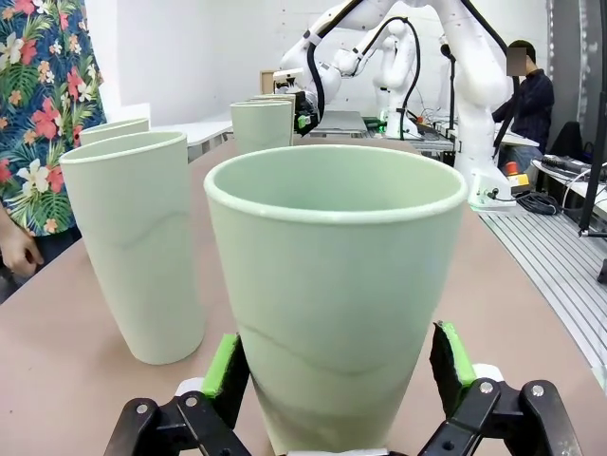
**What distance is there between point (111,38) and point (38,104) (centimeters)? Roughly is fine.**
Roughly 145 cm.

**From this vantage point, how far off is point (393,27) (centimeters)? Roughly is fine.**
Roughly 179 cm from the viewpoint.

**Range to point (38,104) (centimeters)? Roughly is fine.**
About 55 cm from the camera.

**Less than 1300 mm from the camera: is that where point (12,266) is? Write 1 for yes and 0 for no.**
1

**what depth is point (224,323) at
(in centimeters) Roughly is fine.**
About 29 cm.

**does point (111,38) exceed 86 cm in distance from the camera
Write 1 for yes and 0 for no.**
1

